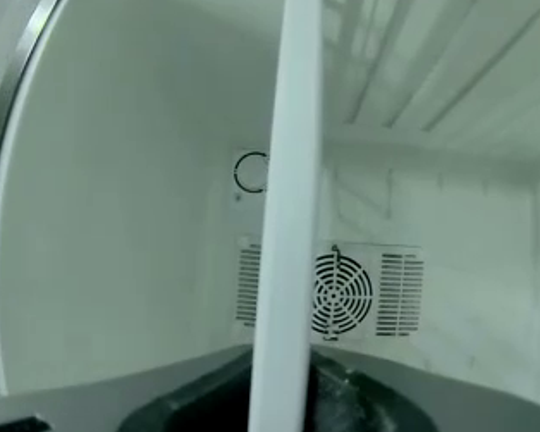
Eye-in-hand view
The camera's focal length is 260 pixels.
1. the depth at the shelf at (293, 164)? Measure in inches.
~2.8 inches
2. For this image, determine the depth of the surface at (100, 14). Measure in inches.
~4.5 inches
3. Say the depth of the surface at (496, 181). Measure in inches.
~9.7 inches
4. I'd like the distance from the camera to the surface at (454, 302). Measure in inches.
~9.4 inches
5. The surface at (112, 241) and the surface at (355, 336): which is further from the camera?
the surface at (355, 336)
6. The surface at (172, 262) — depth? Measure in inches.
~8.1 inches
